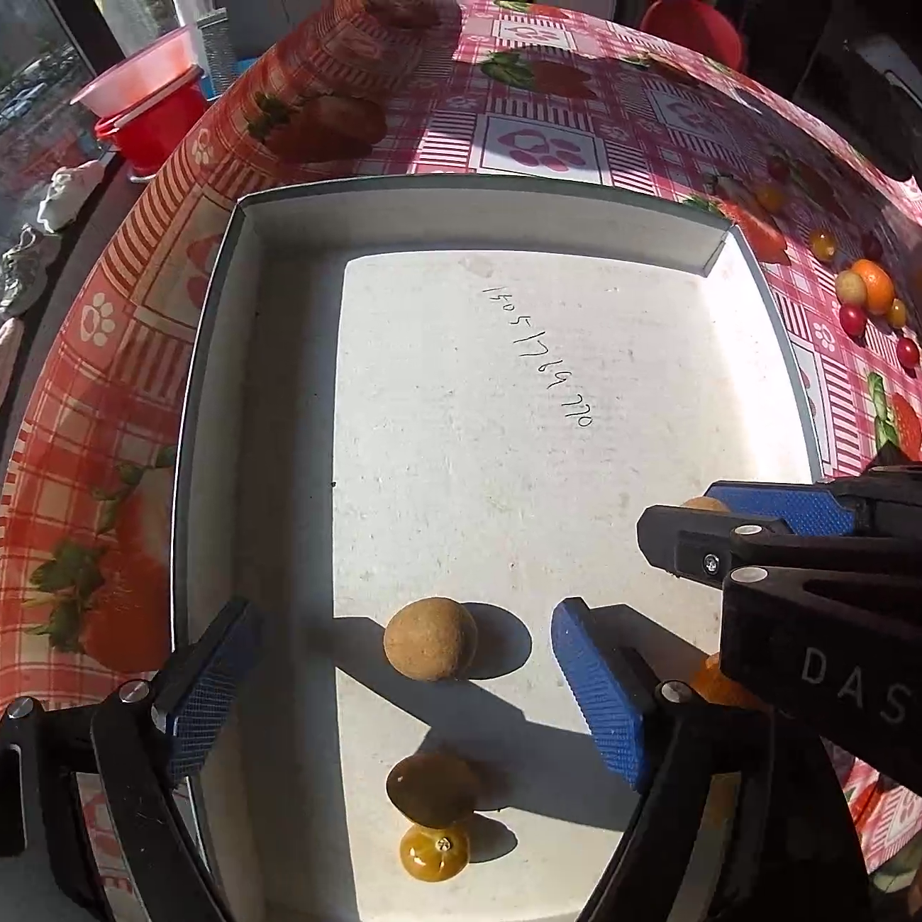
**What's the depth to the tray?
Options: 14.5 cm | 6.1 cm | 22.3 cm | 9.4 cm**
14.5 cm

**Give your best guess for how wide the small brown round fruit at (x=430, y=638) is.
Options: 8.7 cm | 16.1 cm | 4.7 cm | 2.5 cm**
2.5 cm

**Distance of the tray at (x=386, y=440) relative to the small brown round fruit at (x=430, y=638)?
Options: 3.1 cm | 6.6 cm | 4.5 cm**
6.6 cm

**For this image, determine the depth of the small brown round fruit at (x=430, y=638).
Options: 11.2 cm | 7.1 cm**
11.2 cm

